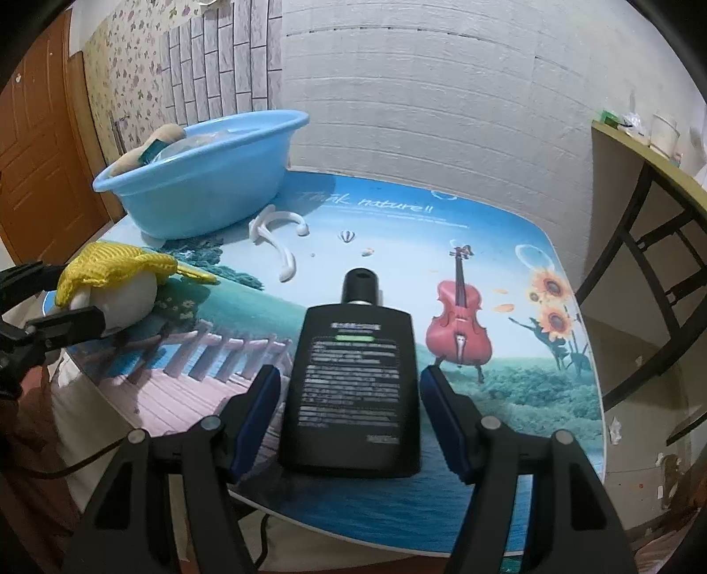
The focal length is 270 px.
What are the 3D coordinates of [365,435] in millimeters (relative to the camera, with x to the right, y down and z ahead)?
(6, 56, 101)

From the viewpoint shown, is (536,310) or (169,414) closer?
(169,414)

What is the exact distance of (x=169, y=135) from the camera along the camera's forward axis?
0.674 feet

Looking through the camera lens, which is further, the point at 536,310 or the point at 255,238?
the point at 255,238

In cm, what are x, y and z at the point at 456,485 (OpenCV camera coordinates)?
(5.1, 9.0, 10.1)

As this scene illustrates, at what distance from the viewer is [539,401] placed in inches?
5.09

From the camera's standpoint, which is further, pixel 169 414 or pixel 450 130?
pixel 450 130

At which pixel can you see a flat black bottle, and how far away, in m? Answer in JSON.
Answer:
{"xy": [354, 380], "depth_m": 0.116}

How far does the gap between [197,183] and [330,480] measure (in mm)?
226

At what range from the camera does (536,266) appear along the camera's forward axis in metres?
0.223

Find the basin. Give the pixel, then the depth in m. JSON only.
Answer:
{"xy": [199, 190], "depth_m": 0.188}

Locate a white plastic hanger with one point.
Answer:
(274, 239)

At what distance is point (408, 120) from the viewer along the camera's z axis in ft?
1.985

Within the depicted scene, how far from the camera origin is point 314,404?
0.357 feet

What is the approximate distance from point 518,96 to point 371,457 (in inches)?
30.50

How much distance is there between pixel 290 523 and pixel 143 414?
0.345ft

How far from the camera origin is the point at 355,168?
2.522 ft

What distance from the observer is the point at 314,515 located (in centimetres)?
9.2

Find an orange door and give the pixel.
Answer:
(40,146)

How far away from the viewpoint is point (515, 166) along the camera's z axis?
571mm

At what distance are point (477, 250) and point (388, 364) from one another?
0.169m

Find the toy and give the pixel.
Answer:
[111,283]
